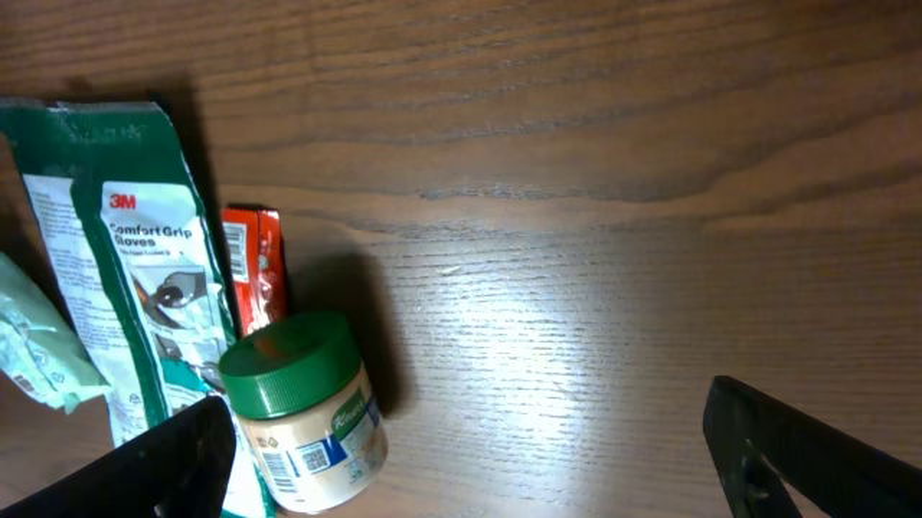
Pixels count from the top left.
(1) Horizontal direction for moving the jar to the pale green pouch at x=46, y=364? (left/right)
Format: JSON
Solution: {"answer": "left"}
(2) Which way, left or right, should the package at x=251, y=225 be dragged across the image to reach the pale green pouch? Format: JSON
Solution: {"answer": "left"}
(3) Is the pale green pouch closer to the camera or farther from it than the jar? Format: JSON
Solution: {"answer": "farther"}
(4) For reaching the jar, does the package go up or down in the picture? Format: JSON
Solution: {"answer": "down"}
